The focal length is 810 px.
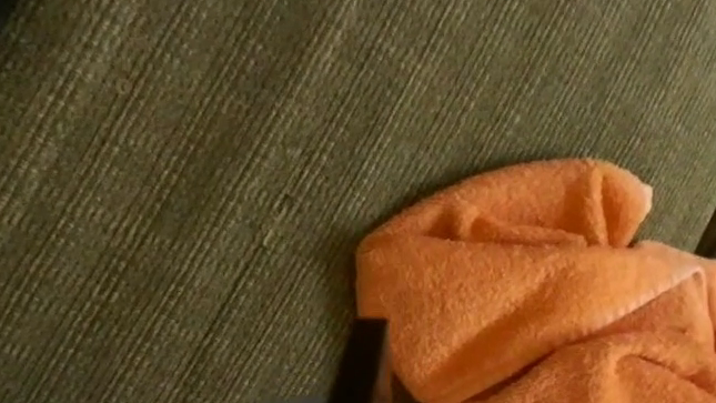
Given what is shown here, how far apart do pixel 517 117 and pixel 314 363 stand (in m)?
0.151

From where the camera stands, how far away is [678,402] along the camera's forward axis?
35.4cm

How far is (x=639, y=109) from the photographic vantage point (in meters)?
0.406

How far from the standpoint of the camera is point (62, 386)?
35.1 cm

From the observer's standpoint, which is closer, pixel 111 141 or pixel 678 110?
pixel 111 141

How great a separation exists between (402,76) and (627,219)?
13.2 cm

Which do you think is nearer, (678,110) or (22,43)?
(22,43)

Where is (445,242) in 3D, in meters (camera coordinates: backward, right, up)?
(-0.362, 0.040, -0.018)

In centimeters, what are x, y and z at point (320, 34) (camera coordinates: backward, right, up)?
(-35.4, -1.5, 7.0)

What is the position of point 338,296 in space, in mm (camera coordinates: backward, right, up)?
(-378, -9, -44)

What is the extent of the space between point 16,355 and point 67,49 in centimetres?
12.4

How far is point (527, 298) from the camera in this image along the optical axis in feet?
1.189

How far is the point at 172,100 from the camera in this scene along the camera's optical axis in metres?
0.345

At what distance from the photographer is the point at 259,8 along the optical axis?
1.139 ft

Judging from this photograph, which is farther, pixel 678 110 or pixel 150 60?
pixel 678 110

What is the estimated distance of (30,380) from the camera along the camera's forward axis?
1.140ft

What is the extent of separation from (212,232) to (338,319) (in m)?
0.071

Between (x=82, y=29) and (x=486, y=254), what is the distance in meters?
0.187

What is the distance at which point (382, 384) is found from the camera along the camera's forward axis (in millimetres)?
141

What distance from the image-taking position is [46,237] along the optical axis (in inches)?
13.39

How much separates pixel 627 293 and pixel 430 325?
9.7cm
